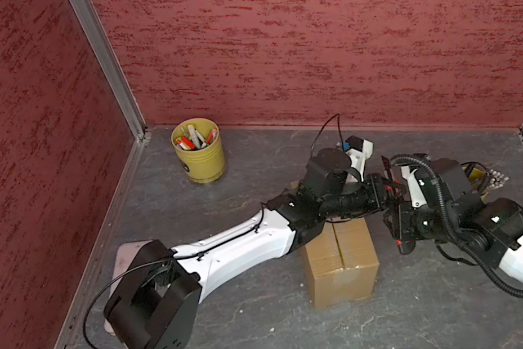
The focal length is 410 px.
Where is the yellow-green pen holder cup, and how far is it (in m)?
(204, 162), 1.002 m
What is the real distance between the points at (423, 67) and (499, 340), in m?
0.678
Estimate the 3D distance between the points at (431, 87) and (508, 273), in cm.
72.3
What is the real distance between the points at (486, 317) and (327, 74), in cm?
70.8
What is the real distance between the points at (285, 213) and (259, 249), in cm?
8.8
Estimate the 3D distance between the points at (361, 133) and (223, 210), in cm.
46.7
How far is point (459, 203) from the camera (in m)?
0.568
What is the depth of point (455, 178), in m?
0.571
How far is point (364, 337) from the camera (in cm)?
85.5
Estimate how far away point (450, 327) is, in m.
0.869
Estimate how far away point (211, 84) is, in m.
1.142
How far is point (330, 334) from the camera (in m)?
0.858
